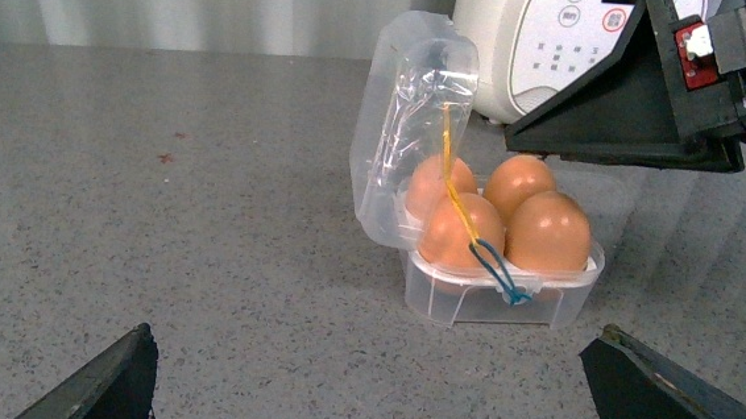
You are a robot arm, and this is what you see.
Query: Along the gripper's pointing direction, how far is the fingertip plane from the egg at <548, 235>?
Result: Approximately 13.9 cm.
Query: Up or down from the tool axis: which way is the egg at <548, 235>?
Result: Down.
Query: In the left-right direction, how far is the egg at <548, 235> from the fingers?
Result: Right: 9.9 cm.
